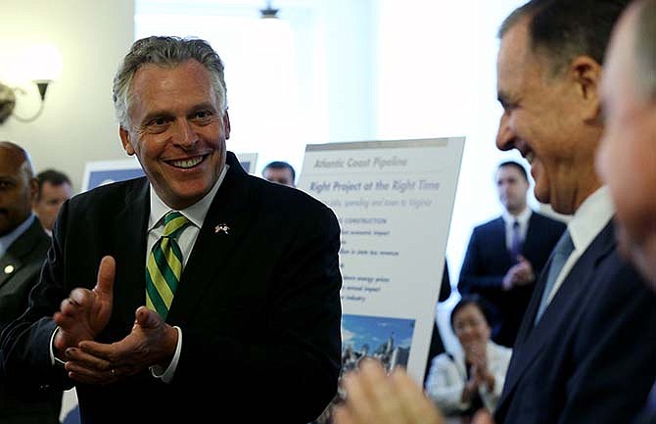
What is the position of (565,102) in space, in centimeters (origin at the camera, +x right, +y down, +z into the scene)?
(35, -16, 154)

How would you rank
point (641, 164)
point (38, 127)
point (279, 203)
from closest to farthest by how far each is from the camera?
point (641, 164), point (279, 203), point (38, 127)

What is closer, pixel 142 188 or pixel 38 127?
pixel 142 188

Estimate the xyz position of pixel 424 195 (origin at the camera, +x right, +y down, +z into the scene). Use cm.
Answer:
(34, -6, 373)

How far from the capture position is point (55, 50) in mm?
6922

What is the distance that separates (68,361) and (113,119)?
5.09 meters

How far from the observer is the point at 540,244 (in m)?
6.01

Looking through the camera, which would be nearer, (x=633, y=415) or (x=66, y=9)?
(x=633, y=415)

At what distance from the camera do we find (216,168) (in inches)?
90.7

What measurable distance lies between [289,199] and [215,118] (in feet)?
0.78

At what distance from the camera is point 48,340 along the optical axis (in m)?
2.16

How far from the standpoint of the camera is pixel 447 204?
3.65 meters

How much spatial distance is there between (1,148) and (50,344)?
194 cm

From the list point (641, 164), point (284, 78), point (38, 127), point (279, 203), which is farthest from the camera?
point (284, 78)

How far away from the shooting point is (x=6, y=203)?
150 inches

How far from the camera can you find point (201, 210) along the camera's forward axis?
7.57 ft

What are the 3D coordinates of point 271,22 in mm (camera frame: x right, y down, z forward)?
(-411, -1385, 7707)

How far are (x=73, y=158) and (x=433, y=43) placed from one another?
271 centimetres

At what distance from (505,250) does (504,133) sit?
15.0 feet

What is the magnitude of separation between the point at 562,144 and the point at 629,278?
0.91 feet

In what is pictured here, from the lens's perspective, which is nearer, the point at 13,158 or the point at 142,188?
the point at 142,188

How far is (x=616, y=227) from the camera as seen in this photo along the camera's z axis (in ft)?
4.78

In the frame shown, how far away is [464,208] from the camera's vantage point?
747 centimetres
